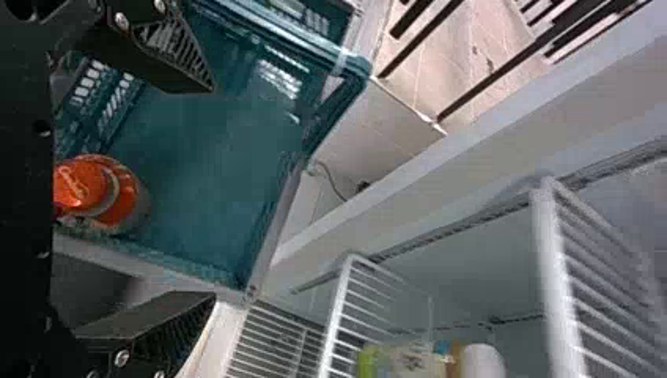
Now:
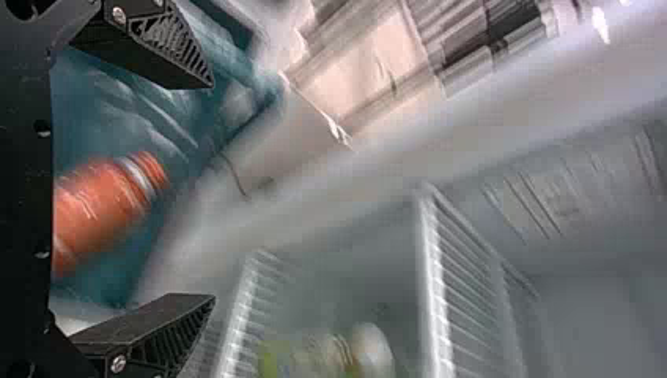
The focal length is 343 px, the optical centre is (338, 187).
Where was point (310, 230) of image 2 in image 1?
[407, 235]
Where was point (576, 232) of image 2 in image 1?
out of view
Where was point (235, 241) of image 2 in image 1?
[330, 246]
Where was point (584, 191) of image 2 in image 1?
out of view
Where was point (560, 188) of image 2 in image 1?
out of view
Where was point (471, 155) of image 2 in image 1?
[609, 138]
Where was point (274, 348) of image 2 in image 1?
[372, 359]
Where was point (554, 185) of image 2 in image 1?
out of view
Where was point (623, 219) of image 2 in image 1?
out of view
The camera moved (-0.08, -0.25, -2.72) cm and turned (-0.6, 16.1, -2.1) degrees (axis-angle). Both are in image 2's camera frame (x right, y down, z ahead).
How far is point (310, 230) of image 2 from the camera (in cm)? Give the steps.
Same point in image 1: (407, 235)
Lens distortion: small
Corrected for the turn = (407, 235) rotated by (0.6, -16.1, 2.1) degrees = (308, 231)
Shift in x = 308 - 310 = -2 px, too small to triangulate
Depth by eye ≈ 46.9 cm
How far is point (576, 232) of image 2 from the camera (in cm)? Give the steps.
Same point in image 1: out of view, so can't triangulate
Depth by eye ≈ 41.6 cm
